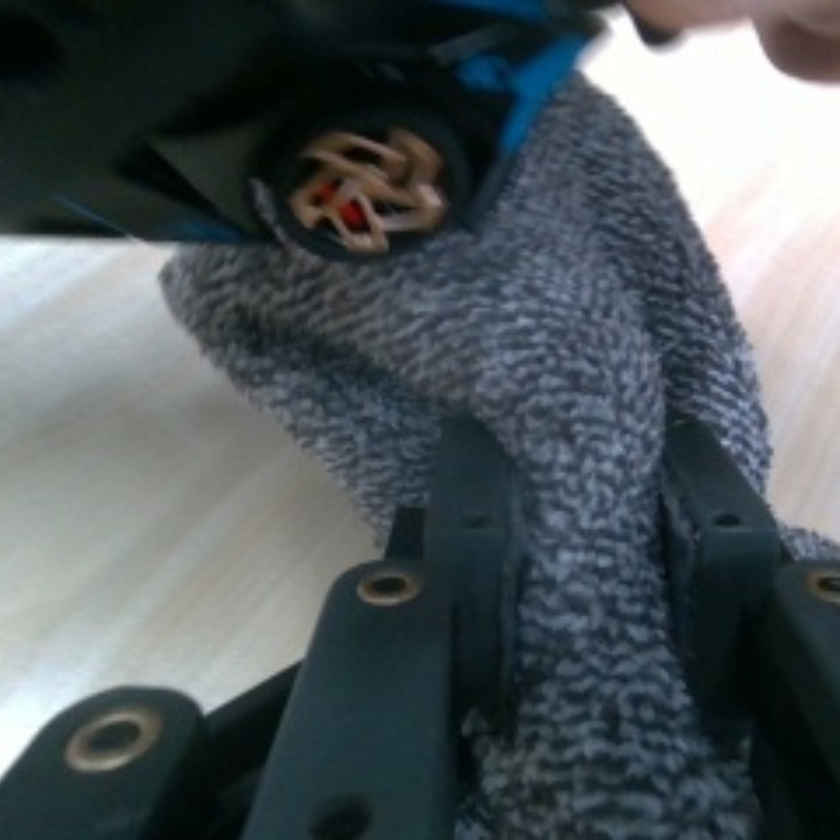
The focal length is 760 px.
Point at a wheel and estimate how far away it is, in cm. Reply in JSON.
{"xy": [369, 169], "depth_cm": 7.5}
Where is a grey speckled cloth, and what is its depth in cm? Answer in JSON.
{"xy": [551, 323], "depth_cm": 9.0}
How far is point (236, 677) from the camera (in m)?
0.132
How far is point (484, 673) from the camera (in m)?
0.074
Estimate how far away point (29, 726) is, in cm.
12.0
